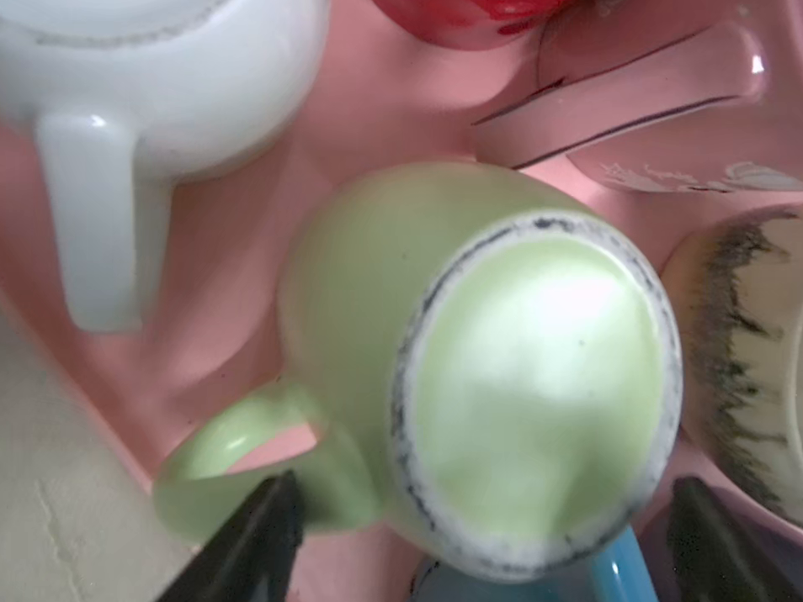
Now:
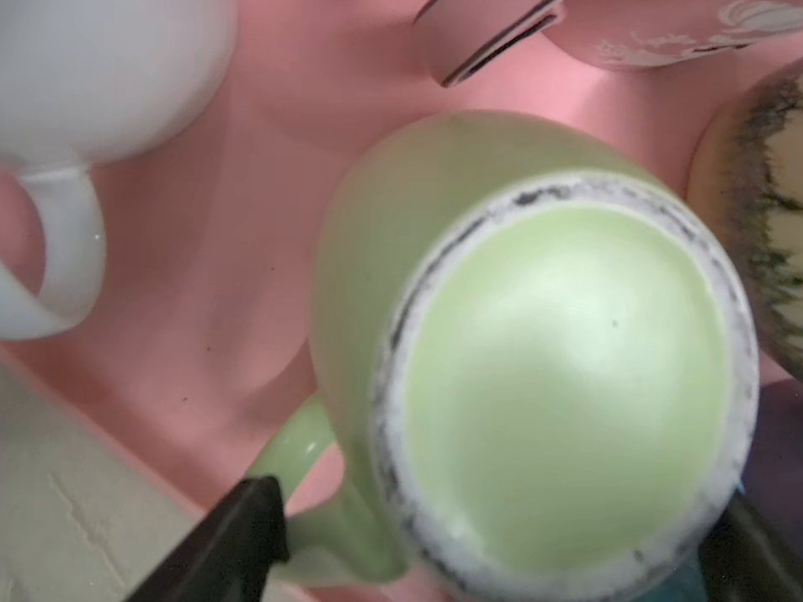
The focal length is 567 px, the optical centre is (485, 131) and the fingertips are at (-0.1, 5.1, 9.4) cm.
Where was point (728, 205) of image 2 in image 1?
[697, 319]
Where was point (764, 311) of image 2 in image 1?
[718, 414]
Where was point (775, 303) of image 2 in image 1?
[730, 407]
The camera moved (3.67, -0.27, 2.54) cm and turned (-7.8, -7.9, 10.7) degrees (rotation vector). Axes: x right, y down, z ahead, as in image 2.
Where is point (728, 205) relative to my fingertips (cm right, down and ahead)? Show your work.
In image 1: (697, 319)
Lens distortion: small
Without the rotation = (697, 319) rotated by (7.8, 7.9, -10.7) degrees = (809, 196)
Shift in x = 809 − 728 = 81 px
Pixels from centre = 809 − 485 = 324 px
Depth = (focal length × move right − pixels from centre × move ahead) ÷ shift = (567 × 3.67 − 324 × 2.54) ÷ 81 = (2080.89 − 822.96) ÷ 81 = 1257.93 ÷ 81 = 15.5 cm
Right of the camera = (x − centre x) × depth ÷ focal length = (728 − 485) × 15.5 ÷ 567 = 6.6 cm
Down from the camera = (y − centre y) × depth ÷ focal length = (205 − 131) × 15.5 ÷ 567 = 2.0 cm
From the fingertips = (right, down, depth) − fingertips = (6.6, 2.0, 15.5) − (-0.1, 5.1, 9.4) = (6.7, -3.1, 6.1) cm
Between the fingers? no
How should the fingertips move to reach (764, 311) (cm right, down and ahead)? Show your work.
In image 1: (718, 414)
Lens distortion: small
Without the rotation = (718, 414) rotated by (7.8, 7.9, -10.7) degrees = (844, 285)
Shift in x = 844 − 764 = 80 px
Pixels from centre = 844 − 485 = 359 px
Depth = (focal length × move right − pixels from centre × move ahead) ÷ shift = (567 × 3.67 − 359 × 2.54) ÷ 80 = (2080.89 − 911.86) ÷ 80 = 1169.03 ÷ 80 = 14.6 cm
Right of the camera ≈ 7.2 cm
Down from the camera ≈ 4.4 cm
From the fingertips = (right, down, depth) − fingertips = (7.2, 4.4, 14.6) − (-0.1, 5.1, 9.4) = (7.3, -0.7, 5.2) cm
Between the fingers? no
